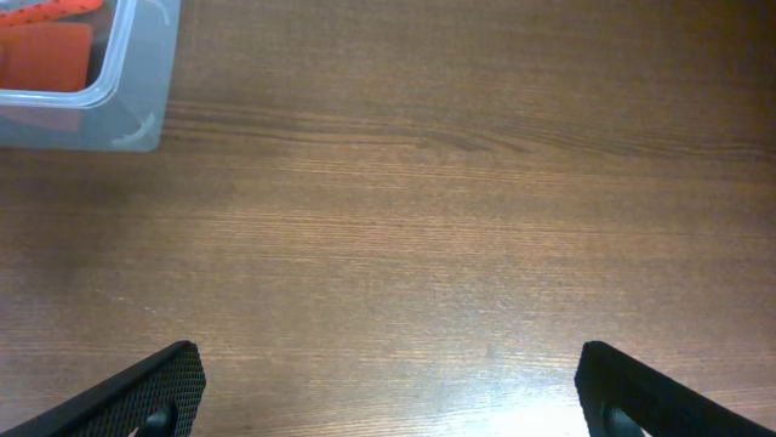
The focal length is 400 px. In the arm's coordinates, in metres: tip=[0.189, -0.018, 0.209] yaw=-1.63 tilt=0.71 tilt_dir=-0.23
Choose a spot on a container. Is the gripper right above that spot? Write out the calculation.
Container: at (106, 117)
Going straight down, the gripper lands at: (345, 336)
Error right in the picture ~ -0.164 m
Error up in the picture ~ 0.139 m
Picture right, in the arm's axes = (cos(yaw), sin(yaw)) = (cos(-1.63), sin(-1.63)) = (-0.059, -0.998)
Picture up, in the arm's axes = (-sin(yaw), cos(yaw)) = (0.998, -0.059)
Move = error right * picture right + error up * picture up = -0.164 * (-0.059, -0.998) + 0.139 * (0.998, -0.059) = (0.148, 0.155) m
Target = tip + move = (0.189, -0.018) + (0.148, 0.155) = (0.337, 0.137) m
Distance to move = sqrt(0.148**2 + 0.155**2) = 0.214 m
Lined up (within 0.02 m)? 0.214 >= 0.02, so no
